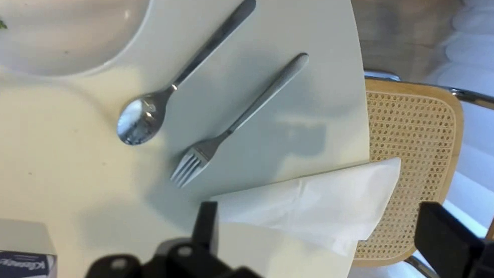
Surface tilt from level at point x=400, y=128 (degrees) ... 4
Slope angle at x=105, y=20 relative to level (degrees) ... 21
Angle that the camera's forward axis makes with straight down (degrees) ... 20
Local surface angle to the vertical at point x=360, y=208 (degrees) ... 85
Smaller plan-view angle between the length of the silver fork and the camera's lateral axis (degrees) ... 44
